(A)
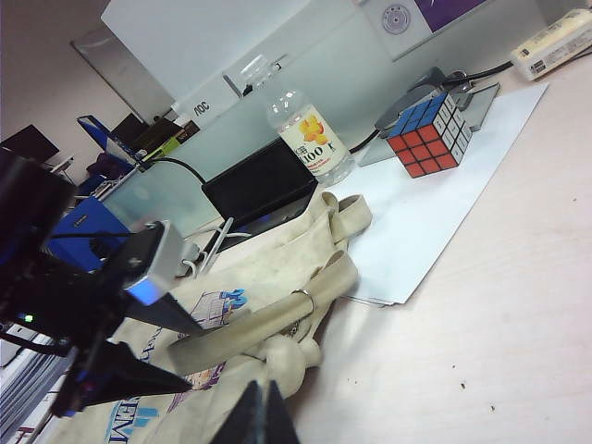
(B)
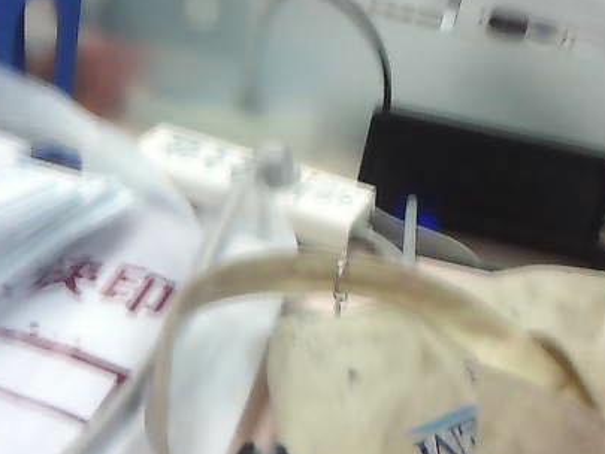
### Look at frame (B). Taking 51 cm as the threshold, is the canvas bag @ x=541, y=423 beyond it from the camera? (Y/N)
N

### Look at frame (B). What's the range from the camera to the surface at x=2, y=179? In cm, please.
35.8 cm

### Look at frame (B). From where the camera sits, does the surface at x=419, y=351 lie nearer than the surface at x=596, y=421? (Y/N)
N

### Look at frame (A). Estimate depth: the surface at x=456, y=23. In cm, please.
51.4 cm

